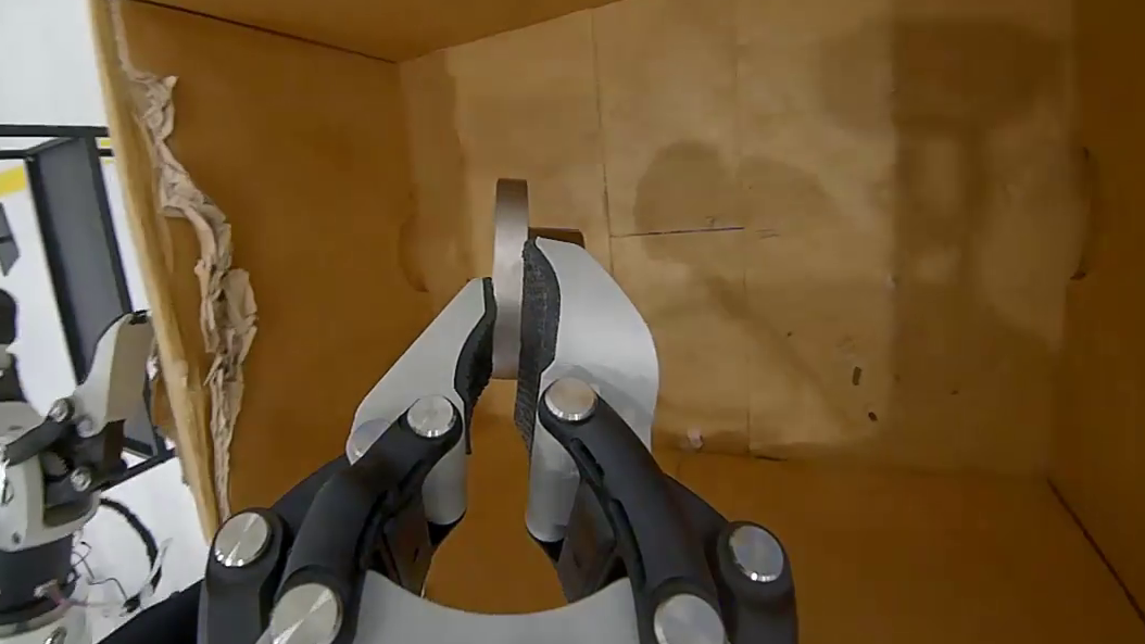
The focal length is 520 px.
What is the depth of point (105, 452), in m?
0.222
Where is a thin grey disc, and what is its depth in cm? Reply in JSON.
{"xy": [507, 223], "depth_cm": 12.4}
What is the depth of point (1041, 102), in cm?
17.3
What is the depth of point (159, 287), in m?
0.187
